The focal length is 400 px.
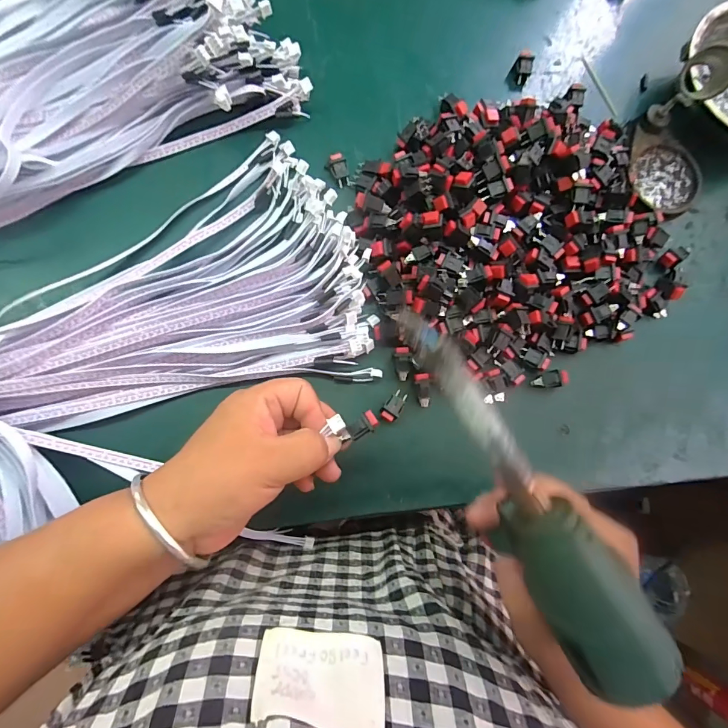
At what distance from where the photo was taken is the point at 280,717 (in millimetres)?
160

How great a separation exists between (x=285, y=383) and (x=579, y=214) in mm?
259

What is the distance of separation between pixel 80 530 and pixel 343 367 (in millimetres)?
188

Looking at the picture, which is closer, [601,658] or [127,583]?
[601,658]

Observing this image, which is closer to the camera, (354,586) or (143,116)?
(354,586)

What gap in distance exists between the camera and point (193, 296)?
287mm

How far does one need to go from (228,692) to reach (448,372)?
16.5 centimetres

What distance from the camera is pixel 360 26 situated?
35.8cm

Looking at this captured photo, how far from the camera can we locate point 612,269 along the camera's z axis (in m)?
0.321

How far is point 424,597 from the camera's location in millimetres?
235

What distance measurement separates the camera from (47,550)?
189 millimetres

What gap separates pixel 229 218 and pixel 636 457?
0.374 meters

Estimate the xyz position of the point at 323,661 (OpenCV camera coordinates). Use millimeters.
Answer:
(-19, 139, 184)

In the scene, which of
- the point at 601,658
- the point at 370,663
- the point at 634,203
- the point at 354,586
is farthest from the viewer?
the point at 634,203

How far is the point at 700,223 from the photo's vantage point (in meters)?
0.360

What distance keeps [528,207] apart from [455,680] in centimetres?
31.5

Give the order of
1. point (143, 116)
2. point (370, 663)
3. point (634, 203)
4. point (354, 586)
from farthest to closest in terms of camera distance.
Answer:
point (634, 203) → point (143, 116) → point (354, 586) → point (370, 663)

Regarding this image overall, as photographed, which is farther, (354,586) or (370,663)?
(354,586)

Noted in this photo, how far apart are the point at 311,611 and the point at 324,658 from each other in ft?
0.110

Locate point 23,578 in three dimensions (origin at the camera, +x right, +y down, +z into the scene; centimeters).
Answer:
(-16.0, 10.0, 18.3)

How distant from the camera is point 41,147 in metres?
0.288

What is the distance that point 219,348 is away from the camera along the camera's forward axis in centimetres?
28.9

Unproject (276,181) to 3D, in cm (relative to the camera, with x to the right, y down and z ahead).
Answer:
(-6.8, -14.1, 31.5)
